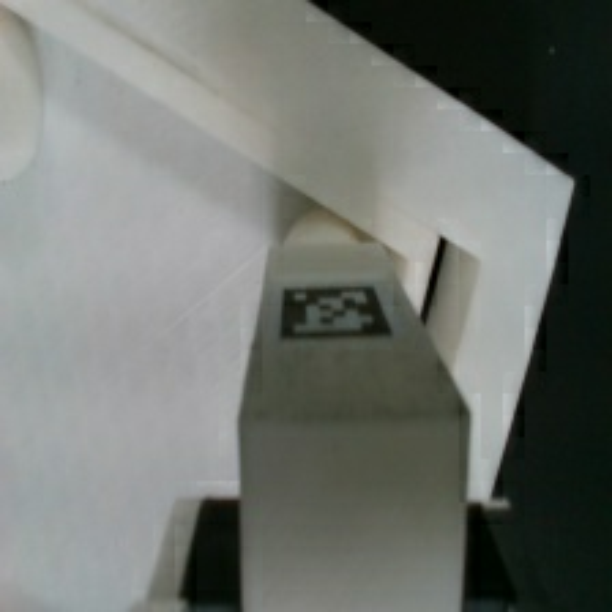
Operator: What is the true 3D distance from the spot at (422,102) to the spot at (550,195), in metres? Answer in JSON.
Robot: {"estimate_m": 0.040}
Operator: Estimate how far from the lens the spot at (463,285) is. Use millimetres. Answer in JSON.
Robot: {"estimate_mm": 126}
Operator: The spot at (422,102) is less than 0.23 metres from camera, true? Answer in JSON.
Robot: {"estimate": true}
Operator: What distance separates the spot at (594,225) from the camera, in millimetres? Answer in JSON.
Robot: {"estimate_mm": 150}
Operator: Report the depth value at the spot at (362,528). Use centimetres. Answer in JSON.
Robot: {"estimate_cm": 6.0}
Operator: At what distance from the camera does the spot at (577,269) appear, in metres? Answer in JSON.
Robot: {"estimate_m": 0.152}
